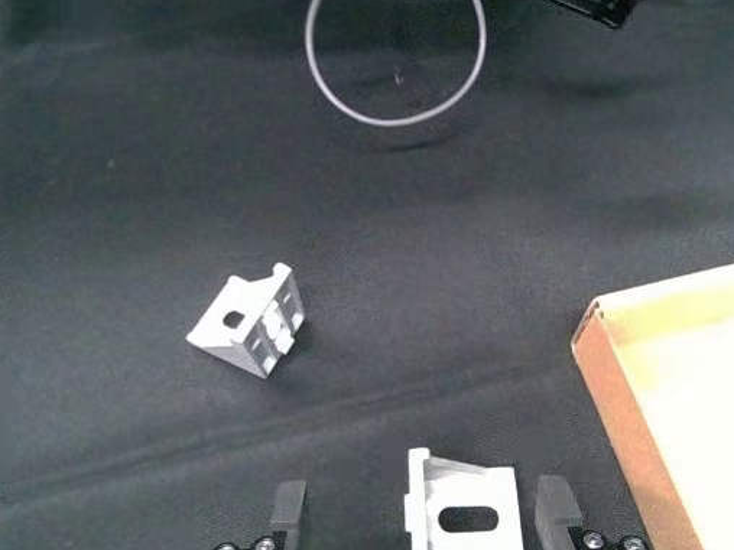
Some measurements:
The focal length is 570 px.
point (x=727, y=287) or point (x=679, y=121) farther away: point (x=679, y=121)
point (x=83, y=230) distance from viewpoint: 0.290 m
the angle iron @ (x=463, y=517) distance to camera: 0.206 m
